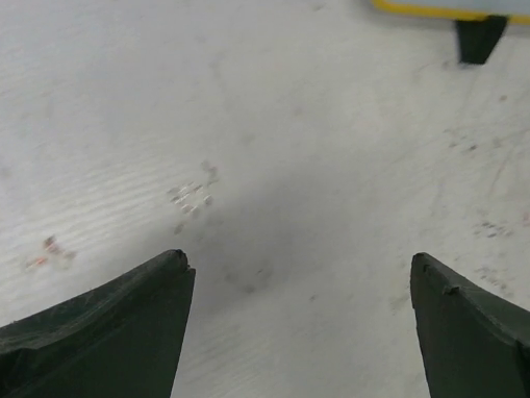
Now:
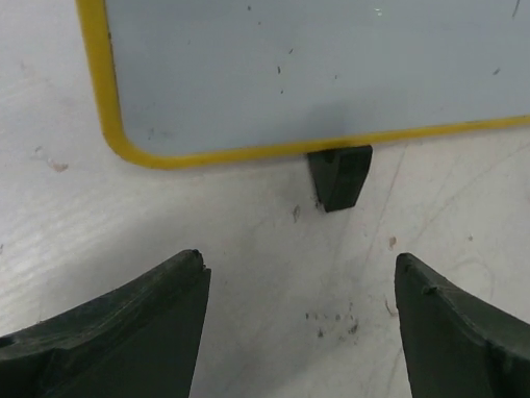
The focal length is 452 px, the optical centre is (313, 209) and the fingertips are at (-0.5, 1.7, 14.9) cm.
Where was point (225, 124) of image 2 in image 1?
out of view
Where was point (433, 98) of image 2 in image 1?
out of view
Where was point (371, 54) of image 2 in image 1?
out of view
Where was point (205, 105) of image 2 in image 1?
out of view
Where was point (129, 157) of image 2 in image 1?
out of view
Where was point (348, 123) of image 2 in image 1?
[497, 1]
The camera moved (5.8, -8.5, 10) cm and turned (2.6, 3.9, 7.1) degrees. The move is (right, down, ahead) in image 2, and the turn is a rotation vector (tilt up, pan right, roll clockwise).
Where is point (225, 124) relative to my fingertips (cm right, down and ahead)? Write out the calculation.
Match in image 1: out of view, so can't triangulate
Depth ≈ 13.9 cm
Right of the camera = (x − centre x) × depth / focal length = (225 − 313) × 13.9 / 452 = -2.7 cm
Down from the camera = (y − centre y) × depth / focal length = (124 − 209) × 13.9 / 452 = -2.6 cm
From the fingertips = (right, down, depth) − fingertips = (-2.7, -2.6, 13.9) − (-0.5, 1.7, 14.9) = (-2.2, -4.3, -1.0) cm
Would closing now pinch that exact spot? no
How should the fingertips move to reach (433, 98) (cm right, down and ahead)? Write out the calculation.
Match in image 1: out of view, so can't triangulate
Depth ≈ 16.5 cm
Right of the camera = (x − centre x) × depth / focal length = (433 − 313) × 16.5 / 452 = 4.4 cm
Down from the camera = (y − centre y) × depth / focal length = (98 − 209) × 16.5 / 452 = -4.1 cm
From the fingertips = (right, down, depth) − fingertips = (4.4, -4.1, 16.5) − (-0.5, 1.7, 14.9) = (4.9, -5.8, 1.6) cm
Would closing now pinch that exact spot? no
